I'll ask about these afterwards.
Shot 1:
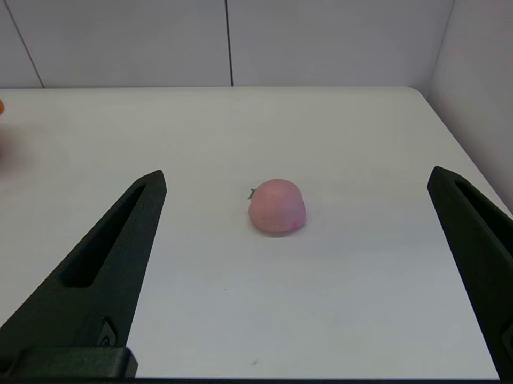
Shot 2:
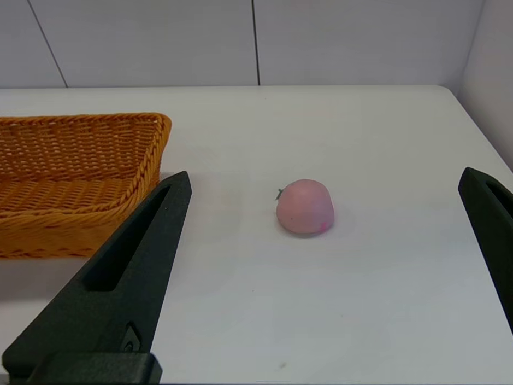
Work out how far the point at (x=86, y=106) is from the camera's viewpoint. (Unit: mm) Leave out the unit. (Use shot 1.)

652

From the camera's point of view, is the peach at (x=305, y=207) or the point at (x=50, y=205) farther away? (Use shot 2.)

point at (x=50, y=205)

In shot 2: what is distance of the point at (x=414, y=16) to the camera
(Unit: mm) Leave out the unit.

579

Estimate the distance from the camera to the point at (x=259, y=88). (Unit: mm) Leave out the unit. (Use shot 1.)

684

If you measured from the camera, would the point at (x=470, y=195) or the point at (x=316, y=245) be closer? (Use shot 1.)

point at (x=470, y=195)

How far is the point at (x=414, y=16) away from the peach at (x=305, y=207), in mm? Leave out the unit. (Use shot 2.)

453

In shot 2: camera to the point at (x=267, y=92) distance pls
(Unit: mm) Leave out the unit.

665

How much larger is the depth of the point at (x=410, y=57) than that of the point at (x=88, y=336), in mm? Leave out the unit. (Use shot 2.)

554

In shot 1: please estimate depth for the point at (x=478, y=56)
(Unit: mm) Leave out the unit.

511

